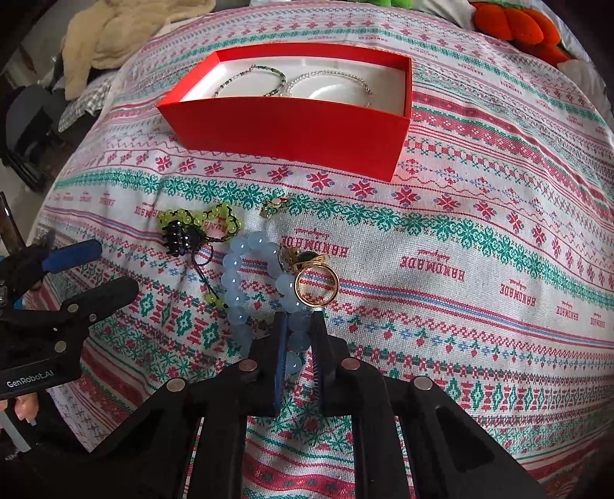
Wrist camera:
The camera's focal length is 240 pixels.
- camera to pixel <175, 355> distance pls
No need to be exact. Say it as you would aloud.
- Twelve centimetres
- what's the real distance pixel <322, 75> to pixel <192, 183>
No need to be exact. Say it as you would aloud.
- Thirteen centimetres
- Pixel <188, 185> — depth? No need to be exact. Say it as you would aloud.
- Seventeen centimetres
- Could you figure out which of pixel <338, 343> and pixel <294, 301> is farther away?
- Pixel <294, 301>
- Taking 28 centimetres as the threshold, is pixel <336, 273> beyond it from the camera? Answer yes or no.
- No
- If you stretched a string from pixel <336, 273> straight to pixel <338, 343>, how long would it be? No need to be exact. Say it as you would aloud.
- Five centimetres
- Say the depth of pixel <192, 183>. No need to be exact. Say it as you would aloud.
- Seventeen centimetres
